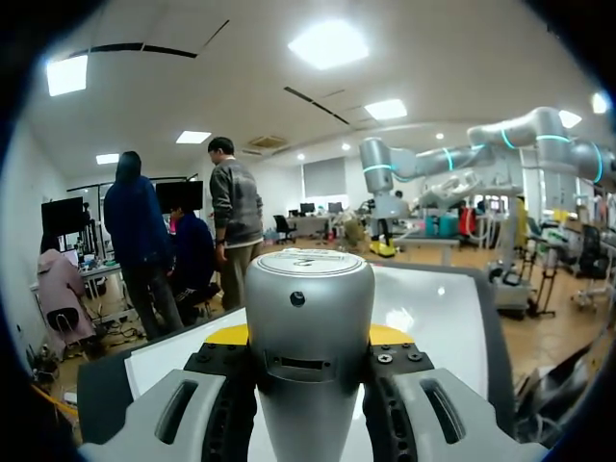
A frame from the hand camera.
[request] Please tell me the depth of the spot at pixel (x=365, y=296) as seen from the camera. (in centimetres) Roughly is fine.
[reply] around 7 cm
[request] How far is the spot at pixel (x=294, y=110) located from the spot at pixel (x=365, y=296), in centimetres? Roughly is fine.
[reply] around 347 cm
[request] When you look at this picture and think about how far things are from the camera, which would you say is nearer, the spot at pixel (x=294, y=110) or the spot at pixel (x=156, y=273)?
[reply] the spot at pixel (x=156, y=273)
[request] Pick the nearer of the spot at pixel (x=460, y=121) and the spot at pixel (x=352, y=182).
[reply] the spot at pixel (x=460, y=121)
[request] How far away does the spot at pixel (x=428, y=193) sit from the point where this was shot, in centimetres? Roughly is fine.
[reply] around 151 cm
